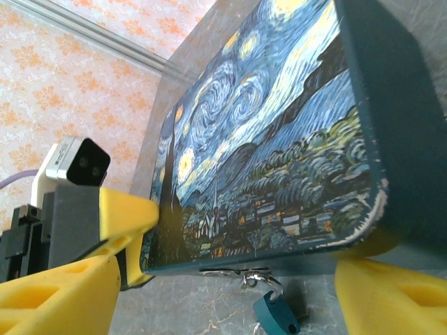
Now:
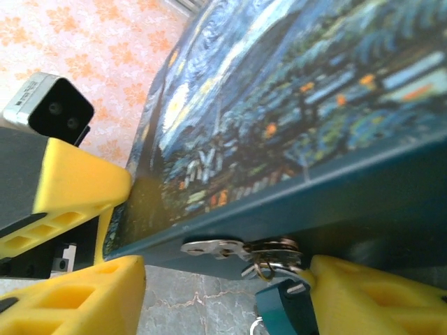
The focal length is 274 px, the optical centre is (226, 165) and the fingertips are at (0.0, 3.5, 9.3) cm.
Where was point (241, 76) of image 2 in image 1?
[227, 171]
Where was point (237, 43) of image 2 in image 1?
[225, 141]
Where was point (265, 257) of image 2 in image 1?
[250, 273]
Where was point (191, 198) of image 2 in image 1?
[203, 246]
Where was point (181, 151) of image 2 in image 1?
[194, 209]
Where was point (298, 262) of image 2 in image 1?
[270, 275]
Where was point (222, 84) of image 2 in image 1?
[217, 170]
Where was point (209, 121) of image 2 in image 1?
[210, 195]
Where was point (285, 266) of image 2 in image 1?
[264, 279]
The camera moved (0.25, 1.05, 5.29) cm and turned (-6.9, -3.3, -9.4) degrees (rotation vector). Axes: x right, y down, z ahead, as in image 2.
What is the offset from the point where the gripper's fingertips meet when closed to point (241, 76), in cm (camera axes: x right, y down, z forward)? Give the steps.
Match in image 1: (227, 171)
Lens distortion: small
Corrected for the turn = (227, 171) rotated by (6.9, 3.3, 9.4) degrees = (245, 139)
Parallax in y = 139 - 76 = 63 px
Pixels from centre = 139 - 165 = -26 px
Depth = (focal length * move down - pixels from centre * move ahead) / parallax = (274 * 1.05 - (-26) * 5.29) / 63 = (287.7 - (-137.54)) / 63 = 425.24 / 63 = 6.7 cm
Right of the camera = (x - centre x) * depth / focal length = (241 - 226) * 6.7 / 274 = 0.4 cm
Down from the camera = (y - centre y) * depth / focal length = (76 - 165) * 6.7 / 274 = -2.2 cm
From the fingertips = (right, down, depth) - fingertips = (0.4, -2.2, 6.7) - (0.0, 3.5, 9.3) = (0.4, -5.7, -2.6) cm
Would the fingertips close on that exact spot? no
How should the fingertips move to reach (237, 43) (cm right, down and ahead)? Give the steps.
Match in image 1: (225, 141)
Lens distortion: small
Corrected for the turn = (225, 141) rotated by (6.9, 3.3, 9.4) degrees = (248, 109)
Parallax in y = 109 - 43 = 66 px
Pixels from centre = 109 - 165 = -56 px
Depth = (focal length * move down - pixels from centre * move ahead) / parallax = (274 * 1.05 - (-56) * 5.29) / 66 = (287.7 - (-296.24)) / 66 = 583.94 / 66 = 8.8 cm
Right of the camera = (x - centre x) * depth / focal length = (237 - 226) * 8.8 / 274 = 0.4 cm
Down from the camera = (y - centre y) * depth / focal length = (43 - 165) * 8.8 / 274 = -3.9 cm
From the fingertips = (right, down, depth) - fingertips = (0.4, -3.9, 8.8) - (0.0, 3.5, 9.3) = (0.4, -7.4, -0.5) cm
Would the fingertips close on that exact spot? no
